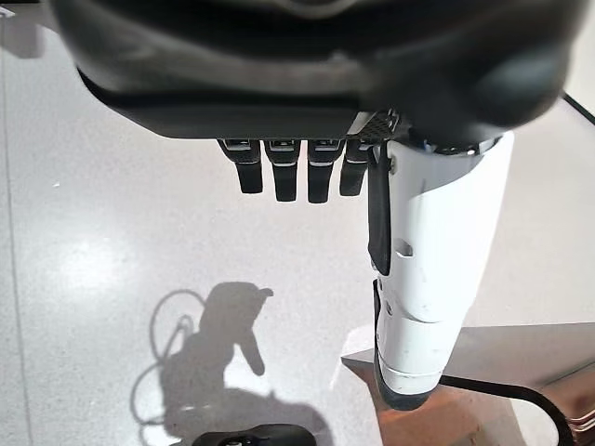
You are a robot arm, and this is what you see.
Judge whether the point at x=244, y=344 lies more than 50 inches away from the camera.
No.
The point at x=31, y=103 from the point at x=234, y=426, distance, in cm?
78.3 centimeters.
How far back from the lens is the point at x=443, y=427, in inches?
20.2 inches.
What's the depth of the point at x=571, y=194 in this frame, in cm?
94.5 centimeters.
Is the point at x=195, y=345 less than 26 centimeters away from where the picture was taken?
No.
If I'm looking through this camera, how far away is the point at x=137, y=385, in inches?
17.7 inches.
